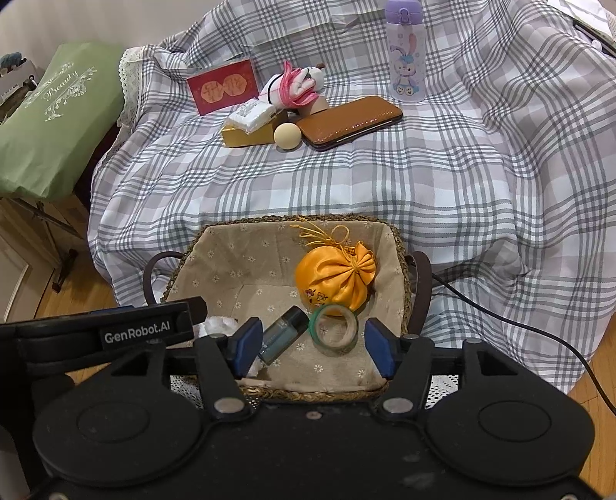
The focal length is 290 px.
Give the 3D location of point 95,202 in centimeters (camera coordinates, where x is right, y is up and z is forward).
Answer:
(-41.3, 9.8, 41.4)

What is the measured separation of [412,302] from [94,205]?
54.3 cm

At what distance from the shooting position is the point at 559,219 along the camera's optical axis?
22.4 centimetres

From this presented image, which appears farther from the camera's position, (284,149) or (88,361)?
(284,149)

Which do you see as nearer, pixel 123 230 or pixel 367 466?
pixel 367 466

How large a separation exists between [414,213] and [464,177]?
84mm

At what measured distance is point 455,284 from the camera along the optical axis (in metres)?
0.31

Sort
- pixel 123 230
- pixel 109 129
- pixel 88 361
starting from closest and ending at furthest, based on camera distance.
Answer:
pixel 88 361 → pixel 123 230 → pixel 109 129

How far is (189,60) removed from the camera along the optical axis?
50.2 centimetres

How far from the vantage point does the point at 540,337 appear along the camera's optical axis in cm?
25.7

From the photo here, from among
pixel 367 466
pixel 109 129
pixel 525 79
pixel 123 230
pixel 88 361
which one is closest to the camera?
pixel 367 466

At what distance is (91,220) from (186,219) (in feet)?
0.84

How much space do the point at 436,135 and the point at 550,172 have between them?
0.17 metres

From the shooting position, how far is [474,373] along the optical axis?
6.6cm

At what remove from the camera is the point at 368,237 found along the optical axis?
0.31 m

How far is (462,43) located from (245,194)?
0.49 m

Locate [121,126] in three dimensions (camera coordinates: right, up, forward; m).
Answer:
(-0.416, 0.274, 0.465)

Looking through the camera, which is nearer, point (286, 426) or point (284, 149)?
point (286, 426)

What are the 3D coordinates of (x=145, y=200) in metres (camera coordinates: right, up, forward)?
(-0.269, 0.084, 0.389)

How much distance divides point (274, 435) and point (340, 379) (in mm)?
251

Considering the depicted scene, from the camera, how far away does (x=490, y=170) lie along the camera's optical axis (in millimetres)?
273

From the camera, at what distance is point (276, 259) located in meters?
0.35

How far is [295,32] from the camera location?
456 millimetres
